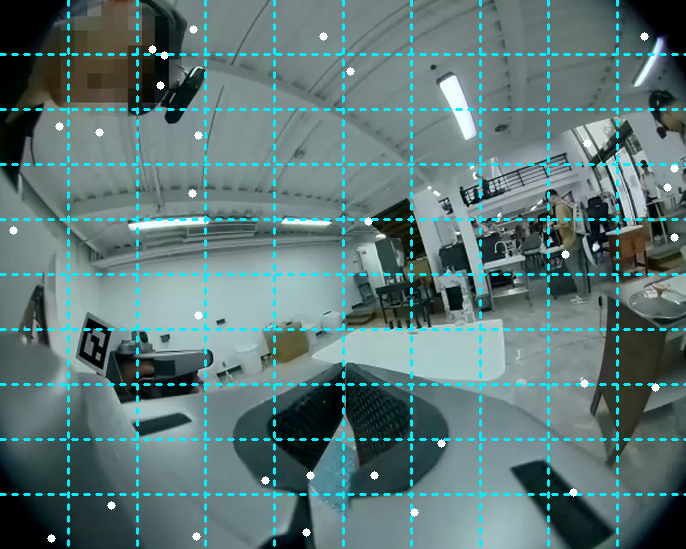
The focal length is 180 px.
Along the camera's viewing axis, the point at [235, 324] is 10.3 feet out.
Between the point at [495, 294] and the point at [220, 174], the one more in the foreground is the point at [220, 174].
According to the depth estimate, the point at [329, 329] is 13.6 feet from the camera.
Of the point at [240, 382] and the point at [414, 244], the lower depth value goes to the point at [240, 382].
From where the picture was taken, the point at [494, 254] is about 8.1 feet away.
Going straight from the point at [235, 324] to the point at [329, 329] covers 6.9 feet.
